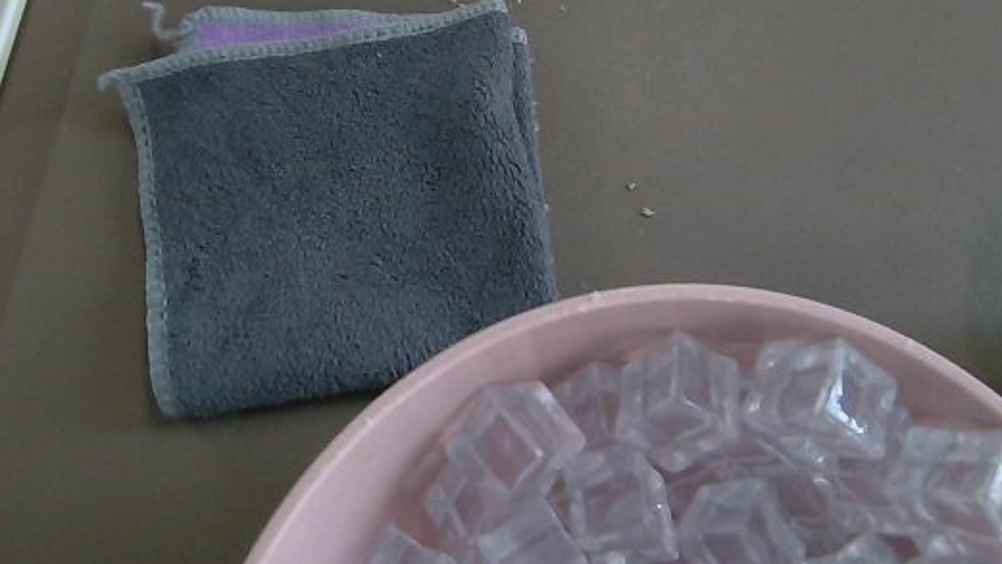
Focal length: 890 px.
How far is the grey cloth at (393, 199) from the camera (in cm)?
27.8
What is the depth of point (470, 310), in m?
0.27
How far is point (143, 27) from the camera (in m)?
0.30
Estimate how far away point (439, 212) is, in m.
0.28
